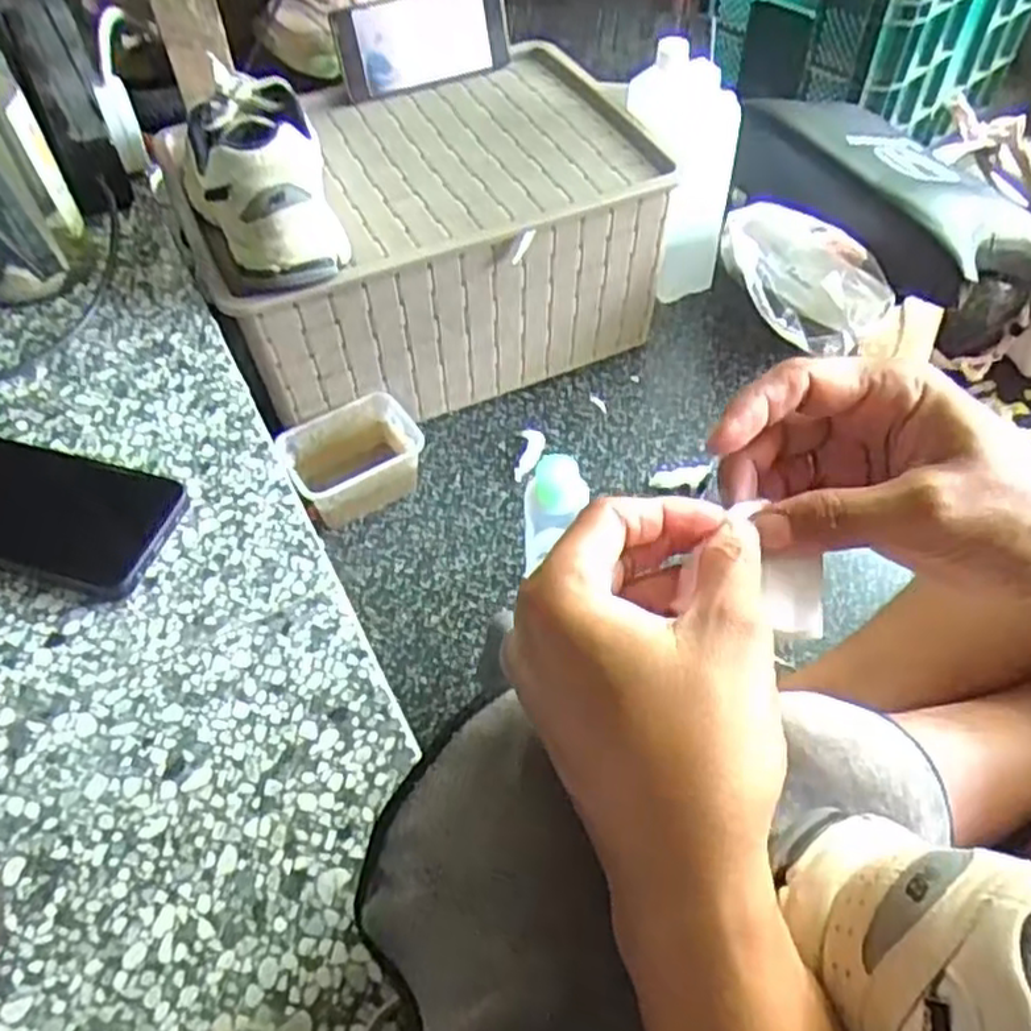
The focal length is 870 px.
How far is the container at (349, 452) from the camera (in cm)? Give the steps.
Edge pixels: (295, 488), (420, 429)
True span ≈ 11.3 cm
Span in the image = √((420 - 295)² + (488 - 429)²) = 138 px
Depth = focal length · true span / span in the image = 870 · 11.3 / 138 = 71.2 cm
